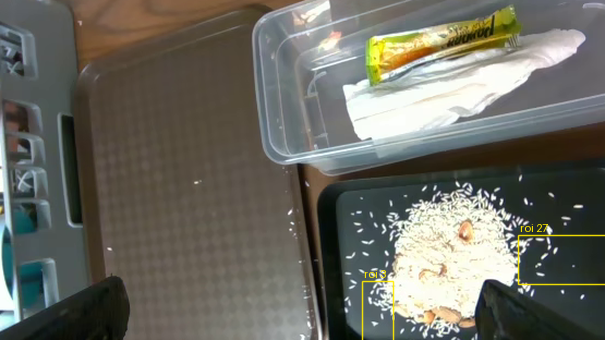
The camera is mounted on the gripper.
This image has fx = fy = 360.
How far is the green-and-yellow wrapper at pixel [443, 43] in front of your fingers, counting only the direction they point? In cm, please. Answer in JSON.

{"result_cm": 27.0}

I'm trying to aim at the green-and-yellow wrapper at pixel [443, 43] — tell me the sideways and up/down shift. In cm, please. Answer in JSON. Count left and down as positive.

{"left_cm": -12.9, "down_cm": -5.2}

